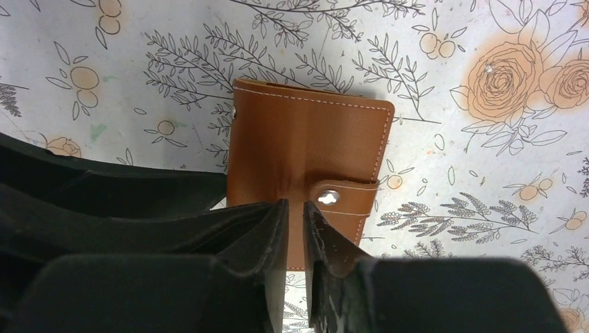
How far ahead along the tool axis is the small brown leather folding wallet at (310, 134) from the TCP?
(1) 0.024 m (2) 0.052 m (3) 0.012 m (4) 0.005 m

1

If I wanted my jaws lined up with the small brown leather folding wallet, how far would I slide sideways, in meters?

right 0.007 m

